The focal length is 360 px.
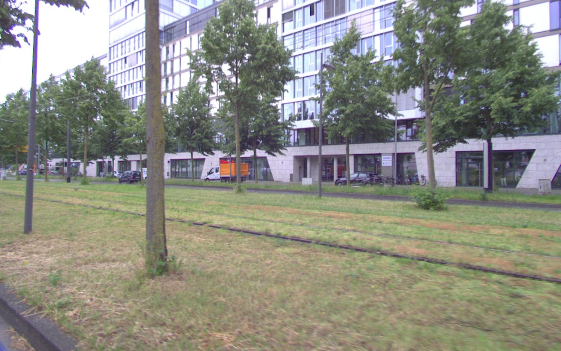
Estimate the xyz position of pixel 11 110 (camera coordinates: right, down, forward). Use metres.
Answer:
(-32.81, -7.67, 42.58)

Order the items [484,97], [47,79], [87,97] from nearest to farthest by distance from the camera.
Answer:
[484,97] < [87,97] < [47,79]

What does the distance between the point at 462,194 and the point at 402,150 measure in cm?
1958

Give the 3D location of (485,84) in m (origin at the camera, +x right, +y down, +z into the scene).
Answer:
(12.83, -5.56, 22.66)

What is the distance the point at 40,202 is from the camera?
14534 millimetres

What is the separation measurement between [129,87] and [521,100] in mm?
70273

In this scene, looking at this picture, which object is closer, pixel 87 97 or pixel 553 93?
pixel 553 93

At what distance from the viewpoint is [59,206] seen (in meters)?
12.8

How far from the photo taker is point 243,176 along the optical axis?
4064 centimetres

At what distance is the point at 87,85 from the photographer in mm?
31728

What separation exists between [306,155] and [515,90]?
1192 inches

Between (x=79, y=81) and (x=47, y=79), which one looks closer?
(x=79, y=81)

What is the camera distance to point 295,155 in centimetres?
4841

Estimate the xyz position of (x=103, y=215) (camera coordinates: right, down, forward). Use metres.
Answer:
(-5.24, 1.13, 10.49)

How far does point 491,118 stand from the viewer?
22.6 m

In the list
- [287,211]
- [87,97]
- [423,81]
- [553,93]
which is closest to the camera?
[287,211]

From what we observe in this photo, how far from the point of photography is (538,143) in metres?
31.5

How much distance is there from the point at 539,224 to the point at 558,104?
1429cm

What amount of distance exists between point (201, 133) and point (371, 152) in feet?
63.3

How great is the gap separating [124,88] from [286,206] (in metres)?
72.1

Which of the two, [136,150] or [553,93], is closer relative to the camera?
[553,93]

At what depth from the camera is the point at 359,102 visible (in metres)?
26.8

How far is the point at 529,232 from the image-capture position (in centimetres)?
753
